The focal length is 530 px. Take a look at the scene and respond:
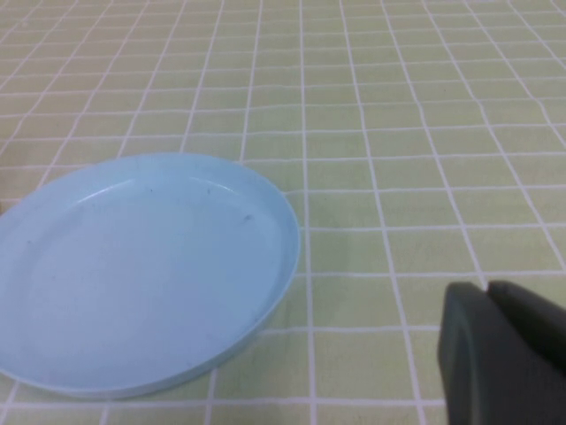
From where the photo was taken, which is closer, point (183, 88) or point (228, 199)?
point (228, 199)

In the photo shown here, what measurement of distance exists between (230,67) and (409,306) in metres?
0.39

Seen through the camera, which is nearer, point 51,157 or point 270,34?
point 51,157

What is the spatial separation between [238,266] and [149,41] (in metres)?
0.45

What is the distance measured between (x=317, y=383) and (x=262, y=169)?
205mm

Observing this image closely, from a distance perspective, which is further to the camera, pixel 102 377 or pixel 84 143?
pixel 84 143

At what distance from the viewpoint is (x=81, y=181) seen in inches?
15.34

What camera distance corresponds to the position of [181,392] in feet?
0.89

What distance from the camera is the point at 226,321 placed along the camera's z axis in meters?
0.30

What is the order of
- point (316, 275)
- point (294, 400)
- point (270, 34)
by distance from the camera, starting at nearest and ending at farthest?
point (294, 400) < point (316, 275) < point (270, 34)

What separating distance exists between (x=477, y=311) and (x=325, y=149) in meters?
0.36

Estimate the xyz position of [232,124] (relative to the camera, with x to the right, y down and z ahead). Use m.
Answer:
(-0.045, -0.092, 0.493)

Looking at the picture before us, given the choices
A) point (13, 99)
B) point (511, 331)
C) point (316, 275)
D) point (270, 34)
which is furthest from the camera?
point (270, 34)

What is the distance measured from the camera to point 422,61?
0.58 m

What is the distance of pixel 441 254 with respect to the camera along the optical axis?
34.2 centimetres

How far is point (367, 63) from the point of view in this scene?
0.59 meters

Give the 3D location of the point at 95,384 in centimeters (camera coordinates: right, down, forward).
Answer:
(-9.4, 8.1, 27.2)

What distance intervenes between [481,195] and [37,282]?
30.5 centimetres

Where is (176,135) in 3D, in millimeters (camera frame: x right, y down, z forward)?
(-94, -79, 480)

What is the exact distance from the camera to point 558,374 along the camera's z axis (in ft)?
0.25

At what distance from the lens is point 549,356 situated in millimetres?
87

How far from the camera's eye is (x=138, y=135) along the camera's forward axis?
0.48 m

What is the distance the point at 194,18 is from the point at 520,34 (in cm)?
41.6
